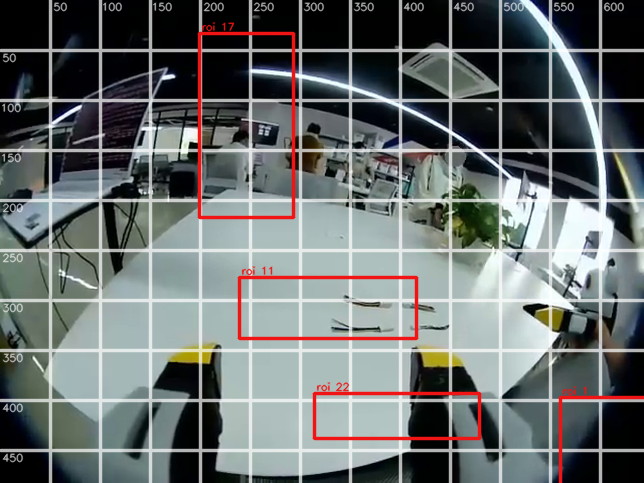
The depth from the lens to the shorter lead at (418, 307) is 0.38 m.
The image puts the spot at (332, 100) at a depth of 4.30 m.
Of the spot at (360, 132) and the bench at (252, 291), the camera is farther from the spot at (360, 132).
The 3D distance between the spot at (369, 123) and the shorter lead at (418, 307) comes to 6.14 m.
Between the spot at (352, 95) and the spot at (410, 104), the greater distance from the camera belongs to the spot at (352, 95).
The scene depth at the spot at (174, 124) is 3.73 m.
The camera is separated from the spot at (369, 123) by 5.10 m.
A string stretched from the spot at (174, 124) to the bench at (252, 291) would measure 5.91 m.
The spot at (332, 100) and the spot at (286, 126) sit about 1.41 m from each other.
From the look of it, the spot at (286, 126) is 4.88 m from the camera.
